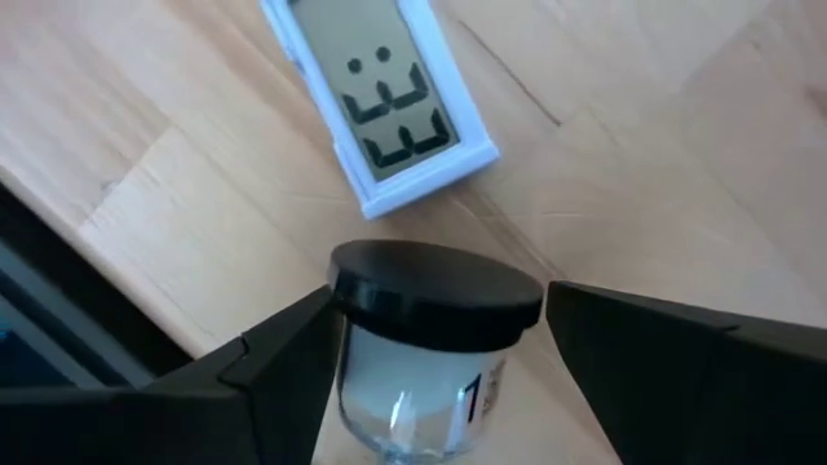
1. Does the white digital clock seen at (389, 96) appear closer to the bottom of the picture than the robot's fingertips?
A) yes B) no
B
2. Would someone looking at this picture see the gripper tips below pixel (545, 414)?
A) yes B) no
B
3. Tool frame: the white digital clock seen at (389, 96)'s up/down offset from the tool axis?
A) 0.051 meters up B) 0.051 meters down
A
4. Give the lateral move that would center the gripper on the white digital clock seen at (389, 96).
0.016 meters left
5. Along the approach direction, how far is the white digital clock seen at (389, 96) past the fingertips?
0.007 meters
